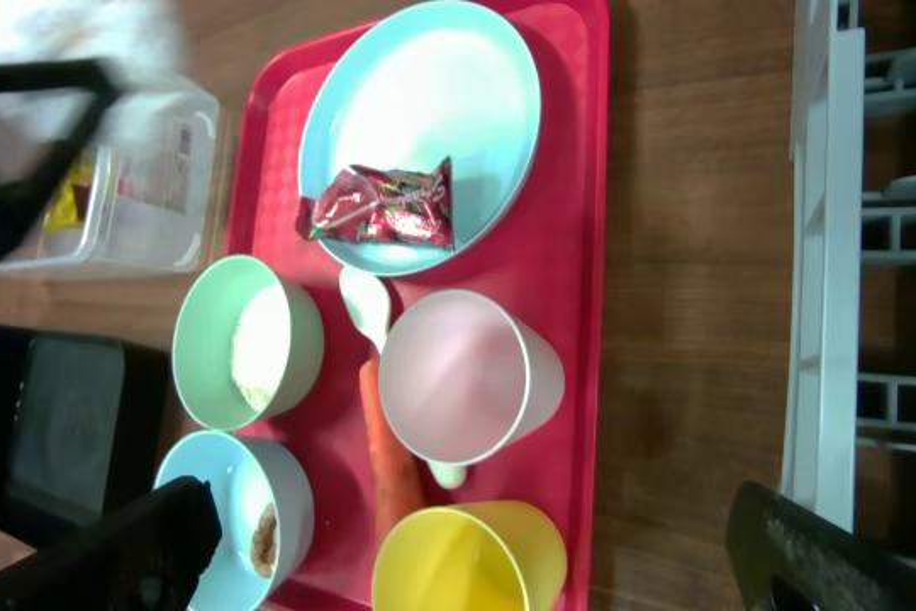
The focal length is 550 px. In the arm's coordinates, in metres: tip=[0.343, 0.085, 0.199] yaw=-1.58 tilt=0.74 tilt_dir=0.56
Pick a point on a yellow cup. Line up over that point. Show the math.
Yellow cup: at (469, 557)
Going straight down, the gripper lands at: (651, 439)
Gap right in the picture ≈ -0.096 m
Gap up in the picture ≈ -0.064 m
Picture right, in the arm's axes = (cos(yaw), sin(yaw)) = (cos(-1.58), sin(-1.58)) = (-0.009, -1.000)
Picture up, in the arm's axes = (-sin(yaw), cos(yaw)) = (1.000, -0.009)
Move = gap right * picture right + gap up * picture up = -0.096 * (-0.009, -1.000) + (-0.064) * (1.000, -0.009) = (-0.063, 0.097) m
Goal = tip + move = (0.343, 0.085) + (-0.063, 0.097) = (0.280, 0.182) m
Length of the move = sqrt((-0.063)^2 + 0.097^2) = 0.116 m
Lined up before moving (within 0.02 m)? 0.116 >= 0.02, so no
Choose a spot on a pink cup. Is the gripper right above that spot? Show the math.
Pink cup: at (474, 379)
Going straight down, the gripper lands at: (651, 439)
Gap right in the picture ≈ -0.091 m
Gap up in the picture ≈ 0.031 m
Picture right, in the arm's axes = (cos(yaw), sin(yaw)) = (cos(-1.58), sin(-1.58)) = (-0.009, -1.000)
Picture up, in the arm's axes = (-sin(yaw), cos(yaw)) = (1.000, -0.009)
Move = gap right * picture right + gap up * picture up = -0.091 * (-0.009, -1.000) + 0.031 * (1.000, -0.009) = (0.032, 0.091) m
Goal = tip + move = (0.343, 0.085) + (0.032, 0.091) = (0.375, 0.176) m
Length of the move = sqrt(0.032^2 + 0.091^2) = 0.096 m
Lined up (within 0.02 m)? 0.096 >= 0.02, so no
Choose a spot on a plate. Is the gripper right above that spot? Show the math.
Plate: at (428, 95)
Going straight down, the gripper lands at: (651, 439)
Gap right in the picture ≈ -0.134 m
Gap up in the picture ≈ 0.225 m
Picture right, in the arm's axes = (cos(yaw), sin(yaw)) = (cos(-1.58), sin(-1.58)) = (-0.009, -1.000)
Picture up, in the arm's axes = (-sin(yaw), cos(yaw)) = (1.000, -0.009)
Move = gap right * picture right + gap up * picture up = -0.134 * (-0.009, -1.000) + 0.225 * (1.000, -0.009) = (0.226, 0.132) m
Goal = tip + move = (0.343, 0.085) + (0.226, 0.132) = (0.569, 0.217) m
Length of the move = sqrt(0.226^2 + 0.132^2) = 0.262 m
Lined up (within 0.02 m)? 0.262 >= 0.02, so no
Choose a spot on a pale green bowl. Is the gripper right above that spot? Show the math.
Pale green bowl: at (231, 280)
Going straight down, the gripper lands at: (651, 439)
Gap right in the picture ≈ -0.294 m
Gap up in the picture ≈ 0.108 m
Picture right, in the arm's axes = (cos(yaw), sin(yaw)) = (cos(-1.58), sin(-1.58)) = (-0.009, -1.000)
Picture up, in the arm's axes = (-sin(yaw), cos(yaw)) = (1.000, -0.009)
Move = gap right * picture right + gap up * picture up = -0.294 * (-0.009, -1.000) + 0.108 * (1.000, -0.009) = (0.111, 0.293) m
Goal = tip + move = (0.343, 0.085) + (0.111, 0.293) = (0.454, 0.378) m
Length of the move = sqrt(0.111^2 + 0.293^2) = 0.313 m
Lined up (within 0.02 m)? 0.313 >= 0.02, so no
